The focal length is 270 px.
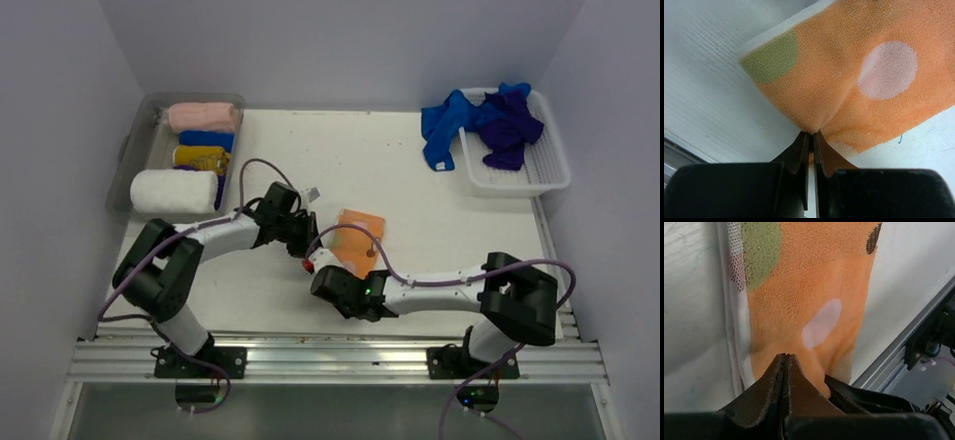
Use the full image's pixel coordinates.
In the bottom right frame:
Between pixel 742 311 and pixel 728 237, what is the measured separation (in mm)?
40

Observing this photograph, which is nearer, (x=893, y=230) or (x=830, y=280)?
(x=830, y=280)

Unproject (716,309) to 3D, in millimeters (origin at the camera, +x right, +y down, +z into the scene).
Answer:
(-52, -12, 146)

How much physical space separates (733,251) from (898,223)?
0.619 feet

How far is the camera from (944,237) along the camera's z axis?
14.02 inches

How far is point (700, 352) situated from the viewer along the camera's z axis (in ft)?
0.495

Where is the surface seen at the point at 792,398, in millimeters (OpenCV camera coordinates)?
(-5, 21, 85)

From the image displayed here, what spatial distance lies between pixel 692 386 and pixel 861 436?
0.482ft

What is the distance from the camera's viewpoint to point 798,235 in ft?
0.482

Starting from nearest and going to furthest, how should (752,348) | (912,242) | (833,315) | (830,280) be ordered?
(752,348) < (830,280) < (833,315) < (912,242)

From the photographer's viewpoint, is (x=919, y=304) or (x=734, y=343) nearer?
(x=734, y=343)

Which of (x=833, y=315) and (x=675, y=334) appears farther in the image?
(x=833, y=315)

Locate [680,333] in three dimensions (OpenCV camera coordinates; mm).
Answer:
(-68, 1, 137)

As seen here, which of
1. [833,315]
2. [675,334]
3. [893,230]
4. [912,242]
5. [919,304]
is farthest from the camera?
[919,304]

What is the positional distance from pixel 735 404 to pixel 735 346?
0.087 m

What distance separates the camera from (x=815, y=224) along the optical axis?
0.151 meters

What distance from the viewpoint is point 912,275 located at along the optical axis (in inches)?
12.85

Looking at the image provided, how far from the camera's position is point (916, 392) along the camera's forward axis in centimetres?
58.7

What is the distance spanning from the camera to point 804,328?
184mm

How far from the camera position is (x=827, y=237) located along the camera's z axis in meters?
0.163

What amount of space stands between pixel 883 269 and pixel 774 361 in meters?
0.182

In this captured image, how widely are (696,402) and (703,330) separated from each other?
0.049m

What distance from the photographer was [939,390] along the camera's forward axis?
30.74 inches
